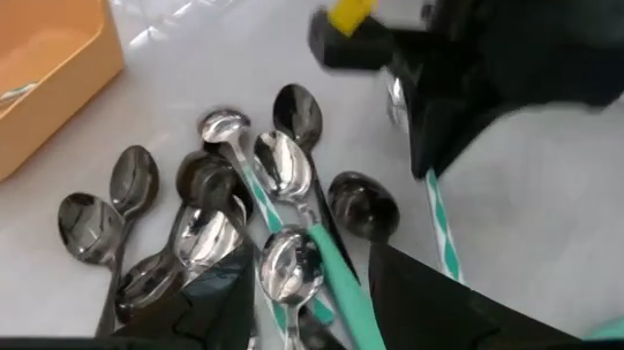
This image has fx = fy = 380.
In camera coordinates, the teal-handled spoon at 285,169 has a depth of 26.8 centimetres.
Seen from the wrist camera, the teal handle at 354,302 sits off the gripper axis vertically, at 7.7 centimetres down.
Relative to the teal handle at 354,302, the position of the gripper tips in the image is higher.
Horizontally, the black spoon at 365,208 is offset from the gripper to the right.
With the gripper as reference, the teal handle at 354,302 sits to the right.
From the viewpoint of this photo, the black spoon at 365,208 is 25.0 centimetres away.
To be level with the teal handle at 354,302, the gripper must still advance 8.8 centimetres.
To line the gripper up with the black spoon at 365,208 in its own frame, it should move 5.2 centimetres right and 3.8 centimetres down.
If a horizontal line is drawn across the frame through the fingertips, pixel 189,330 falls below it.
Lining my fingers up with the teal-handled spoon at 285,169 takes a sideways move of 0.1 centimetres left.
